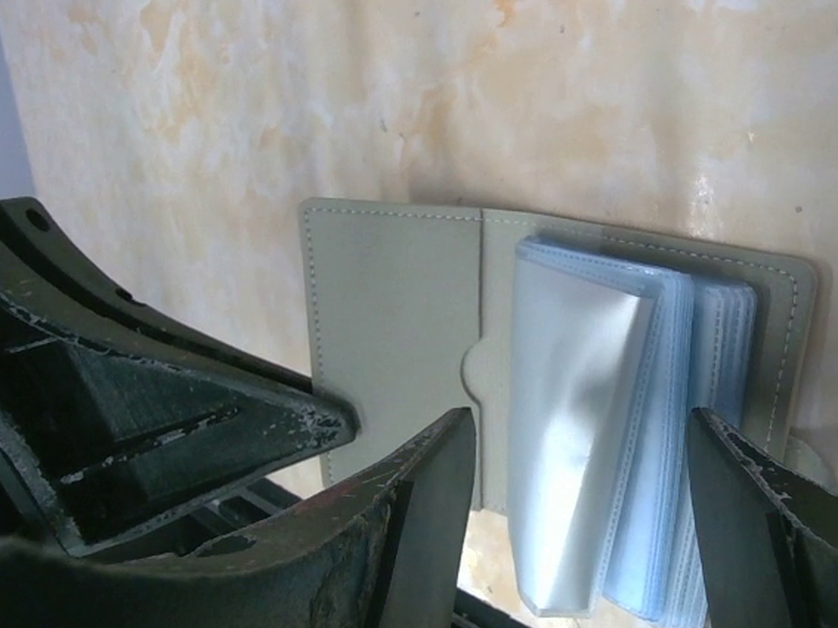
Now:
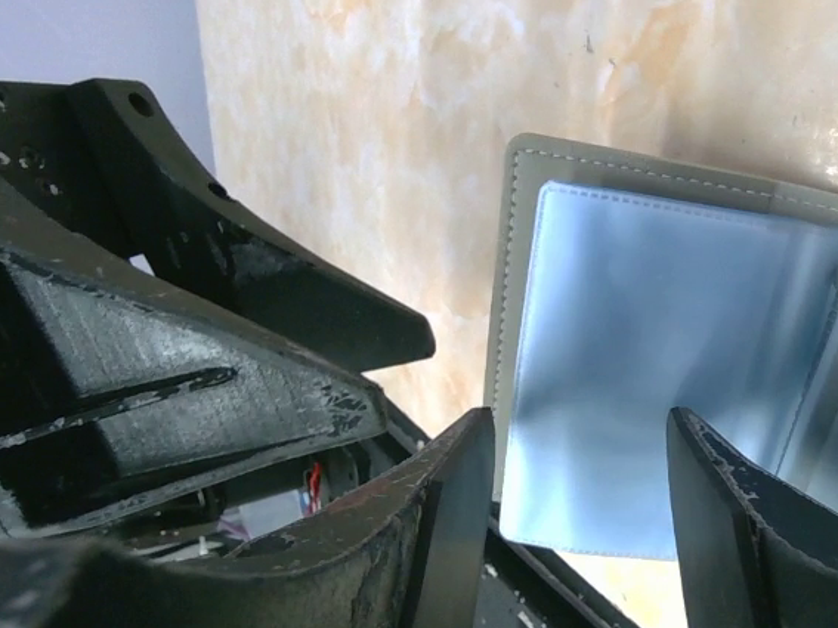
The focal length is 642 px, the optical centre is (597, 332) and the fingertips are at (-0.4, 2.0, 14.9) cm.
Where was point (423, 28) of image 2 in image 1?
[250, 129]
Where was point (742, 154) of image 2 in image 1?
[503, 191]
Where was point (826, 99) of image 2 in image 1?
[547, 141]
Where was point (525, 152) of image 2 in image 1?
[311, 211]
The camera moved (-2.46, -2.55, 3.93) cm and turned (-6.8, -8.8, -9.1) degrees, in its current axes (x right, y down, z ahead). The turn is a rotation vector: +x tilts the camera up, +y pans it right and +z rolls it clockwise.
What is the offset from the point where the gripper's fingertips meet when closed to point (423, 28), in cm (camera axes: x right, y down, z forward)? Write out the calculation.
Same point in image 1: (250, 129)
Lens distortion: small, but the shift is too small to rely on once the turn is undone
Depth ≈ 25.3 cm
Right of the camera = (x - centre x) * depth / focal length = (423 - 597) * 25.3 / 642 = -6.9 cm
Down from the camera = (y - centre y) * depth / focal length = (28 - 332) * 25.3 / 642 = -12.0 cm
Offset = (right, down, depth) - fingertips = (-6.9, -12.0, 25.3) - (-0.4, 2.0, 14.9) = (-6.5, -14.0, 10.4) cm
If I closed now, would that point be between the fingertips? no
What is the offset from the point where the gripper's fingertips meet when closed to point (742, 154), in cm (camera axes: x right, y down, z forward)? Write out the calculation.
Same point in image 1: (503, 191)
Lens distortion: small
Corrected for the turn = (503, 191) rotated by (6.8, 8.8, 9.1) degrees = (631, 105)
Disparity in x = 631 - 742 = -111 px
Pixels from centre = 631 - 597 = 34 px
Depth = (focal length * move right - pixels from centre * move ahead) / disparity = (642 * (-2.46) - 34 * 3.93) / (-111) = (-1579.32 - 133.62) / (-111) = -1712.94 / (-111) = 15.4 cm
Right of the camera = (x - centre x) * depth / focal length = (742 - 597) * 15.4 / 642 = 3.5 cm
Down from the camera = (y - centre y) * depth / focal length = (154 - 332) * 15.4 / 642 = -4.3 cm
Offset = (right, down, depth) - fingertips = (3.5, -4.3, 15.4) - (-0.4, 2.0, 14.9) = (3.9, -6.3, 0.5) cm
If I closed now, would that point be between the fingertips? no
